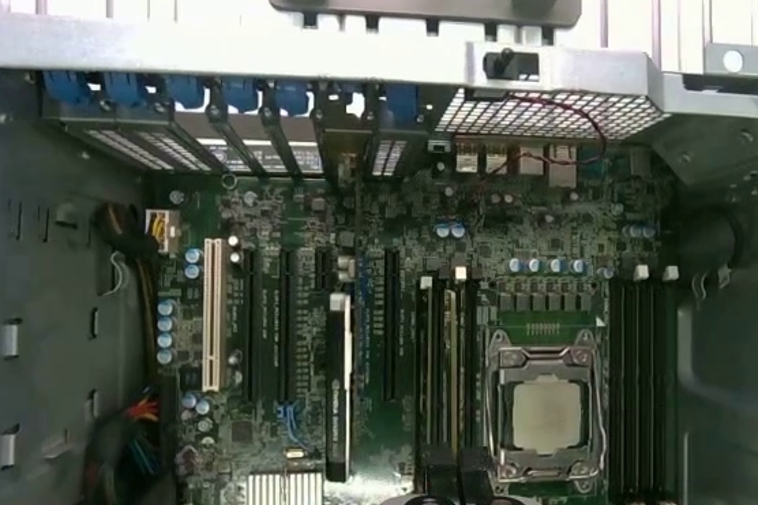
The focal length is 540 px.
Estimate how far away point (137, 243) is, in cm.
25.7
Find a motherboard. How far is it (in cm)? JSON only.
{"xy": [351, 326], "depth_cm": 25.6}
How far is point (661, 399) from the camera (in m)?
0.346
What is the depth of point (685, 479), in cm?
34.3
